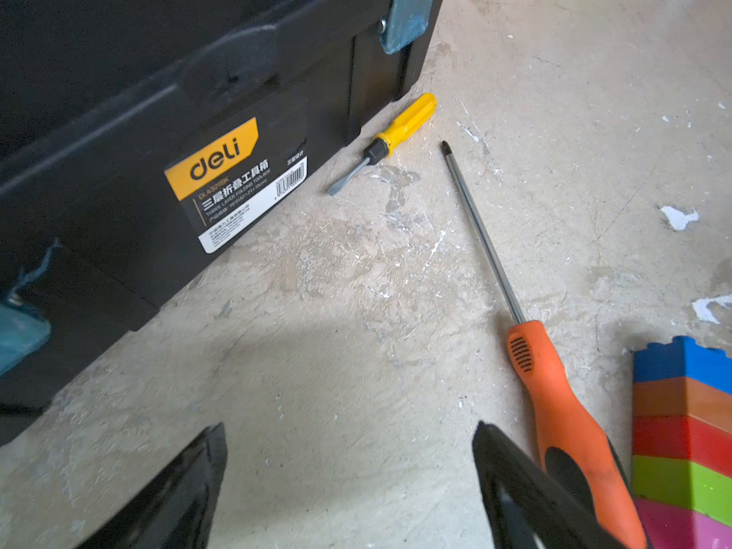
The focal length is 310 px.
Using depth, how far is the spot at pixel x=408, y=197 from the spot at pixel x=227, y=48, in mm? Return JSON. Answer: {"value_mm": 150}
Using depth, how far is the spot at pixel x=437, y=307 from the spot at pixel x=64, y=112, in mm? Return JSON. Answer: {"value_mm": 188}
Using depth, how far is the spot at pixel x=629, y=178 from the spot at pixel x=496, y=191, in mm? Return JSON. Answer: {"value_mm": 119}
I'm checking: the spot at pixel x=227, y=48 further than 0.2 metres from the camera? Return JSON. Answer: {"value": false}
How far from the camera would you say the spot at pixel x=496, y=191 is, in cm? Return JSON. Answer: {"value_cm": 24.3}
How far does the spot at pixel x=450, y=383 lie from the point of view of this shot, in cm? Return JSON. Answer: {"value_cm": 18.3}
